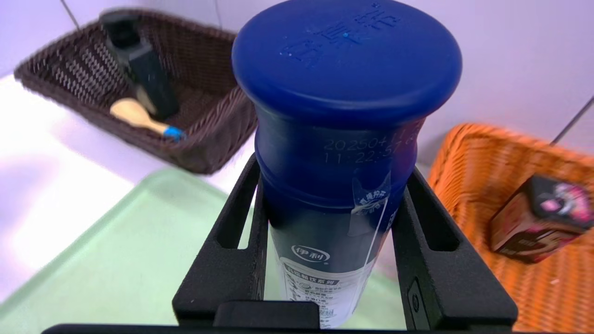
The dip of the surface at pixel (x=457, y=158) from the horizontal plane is 69 deg.
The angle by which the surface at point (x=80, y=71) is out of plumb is 13 deg.
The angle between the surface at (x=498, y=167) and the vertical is 14 deg.
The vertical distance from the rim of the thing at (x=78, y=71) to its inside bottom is 0.096 metres.
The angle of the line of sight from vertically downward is 41 deg.
